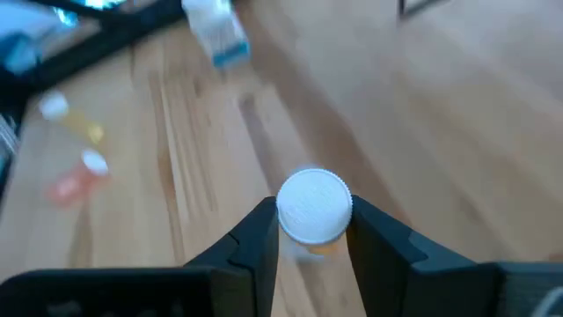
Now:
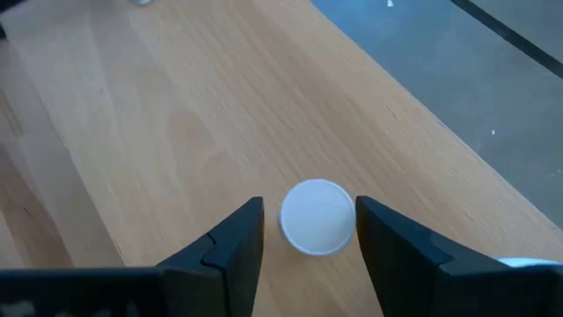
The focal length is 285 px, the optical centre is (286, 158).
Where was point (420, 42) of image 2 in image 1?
out of view
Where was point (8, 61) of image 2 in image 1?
out of view
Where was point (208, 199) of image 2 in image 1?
out of view
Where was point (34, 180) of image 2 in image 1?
[316, 77]
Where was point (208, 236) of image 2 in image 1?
on the gripper
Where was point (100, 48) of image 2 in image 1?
out of view
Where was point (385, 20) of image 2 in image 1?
out of view
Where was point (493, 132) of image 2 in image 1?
out of view
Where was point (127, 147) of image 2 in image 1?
out of view
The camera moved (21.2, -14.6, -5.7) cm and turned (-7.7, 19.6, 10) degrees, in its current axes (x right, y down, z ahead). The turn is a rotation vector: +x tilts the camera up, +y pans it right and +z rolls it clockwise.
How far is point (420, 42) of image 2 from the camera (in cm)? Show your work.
Match in image 1: out of view, so can't triangulate
Depth by eye ≈ 139.5 cm
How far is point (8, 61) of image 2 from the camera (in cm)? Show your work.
Match in image 1: out of view, so can't triangulate
Depth by eye ≈ 39.6 cm
